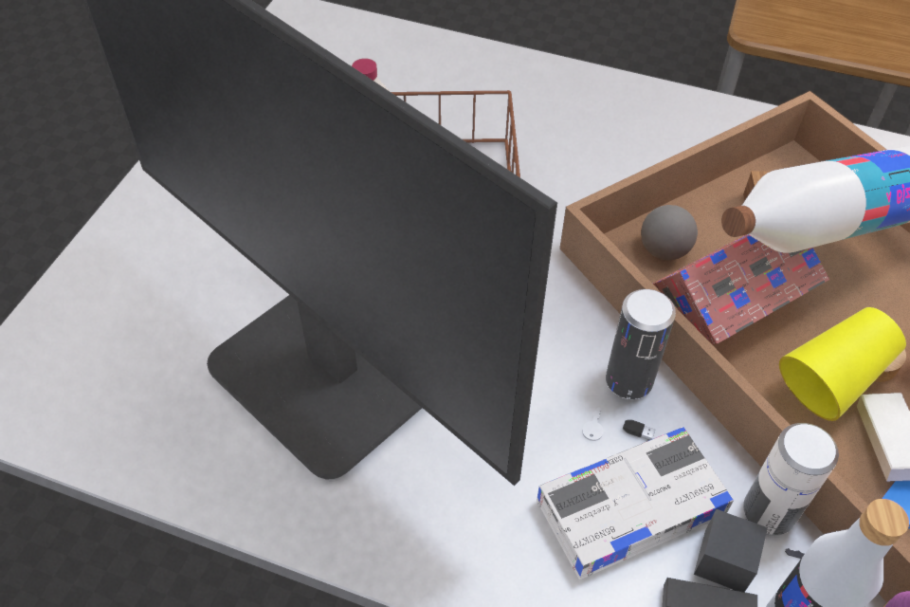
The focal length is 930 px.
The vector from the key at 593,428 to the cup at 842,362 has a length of 261 millimetres.
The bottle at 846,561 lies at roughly 728 millimetres from the camera.
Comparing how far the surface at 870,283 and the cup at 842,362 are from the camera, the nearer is the cup at 842,362.
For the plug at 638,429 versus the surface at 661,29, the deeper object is the surface at 661,29.
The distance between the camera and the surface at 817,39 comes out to 1852 millimetres.
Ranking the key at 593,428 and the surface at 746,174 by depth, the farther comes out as the surface at 746,174.
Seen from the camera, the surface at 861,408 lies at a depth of 1001 millimetres.
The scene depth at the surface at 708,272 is 1007 millimetres.
